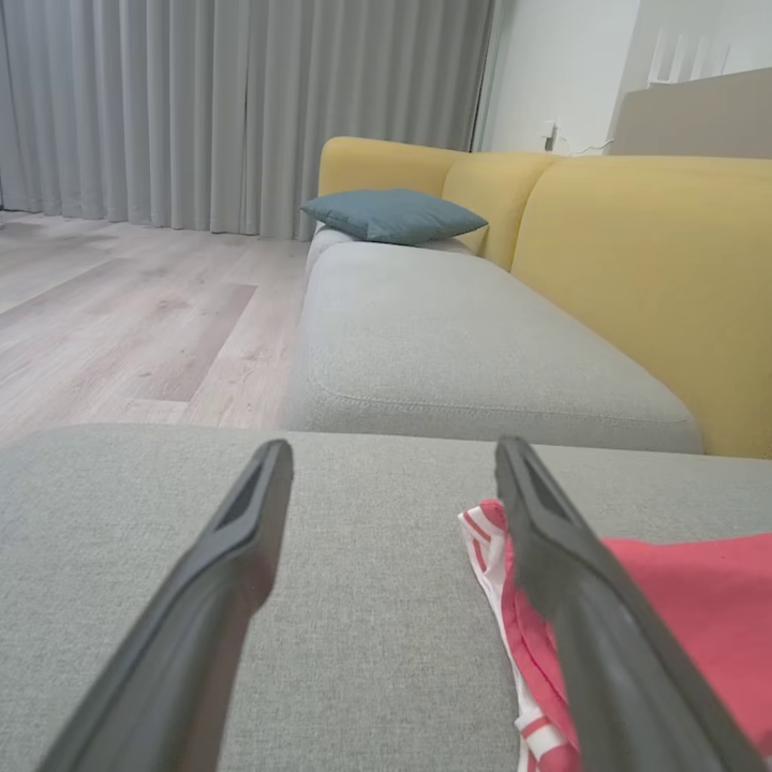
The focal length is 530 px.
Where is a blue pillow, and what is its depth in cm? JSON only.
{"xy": [397, 216], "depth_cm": 166.6}
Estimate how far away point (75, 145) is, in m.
3.26
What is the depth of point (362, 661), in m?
0.25
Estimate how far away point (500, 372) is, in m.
0.70
